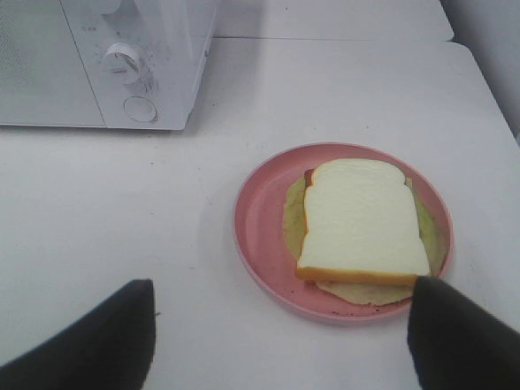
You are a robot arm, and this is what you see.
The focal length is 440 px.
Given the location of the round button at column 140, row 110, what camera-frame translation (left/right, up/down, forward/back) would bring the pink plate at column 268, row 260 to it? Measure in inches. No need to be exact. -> 6 to the left; 6 up; 3 forward
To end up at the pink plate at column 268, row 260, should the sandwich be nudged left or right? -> left
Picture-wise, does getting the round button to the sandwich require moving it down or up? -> down
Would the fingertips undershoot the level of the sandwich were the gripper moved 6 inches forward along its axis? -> yes
